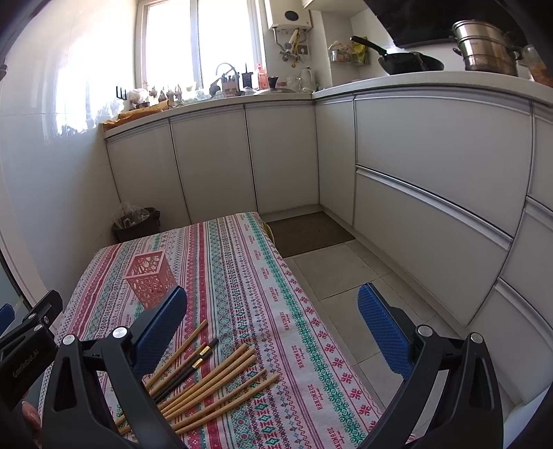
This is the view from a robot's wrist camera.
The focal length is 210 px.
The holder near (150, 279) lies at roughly 12 inches from the camera.
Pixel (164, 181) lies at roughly 41 inches from the camera.
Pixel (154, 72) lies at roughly 47 inches from the camera.
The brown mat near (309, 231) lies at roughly 48 inches from the camera.
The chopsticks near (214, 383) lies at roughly 9 inches from the camera.
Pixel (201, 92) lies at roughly 54 inches from the camera.
